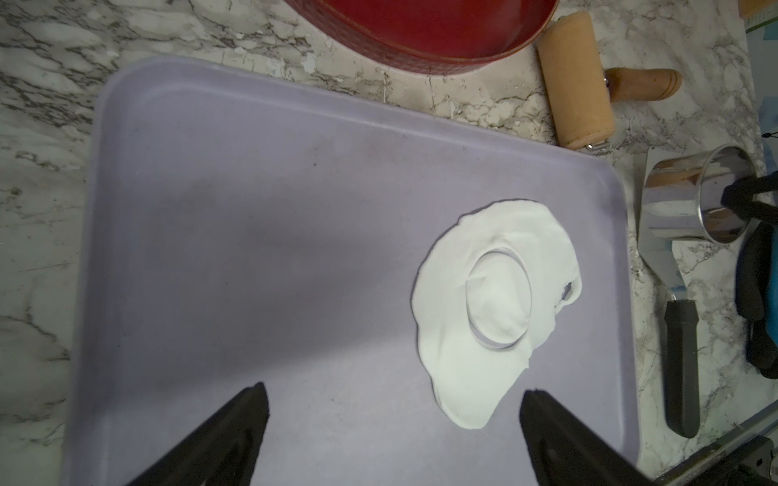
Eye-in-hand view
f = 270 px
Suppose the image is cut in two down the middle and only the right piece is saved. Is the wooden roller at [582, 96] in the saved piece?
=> Yes
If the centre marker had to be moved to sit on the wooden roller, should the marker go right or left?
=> Right
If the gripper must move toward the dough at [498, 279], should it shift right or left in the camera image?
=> Right
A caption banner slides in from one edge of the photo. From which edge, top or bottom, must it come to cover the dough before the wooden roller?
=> Bottom
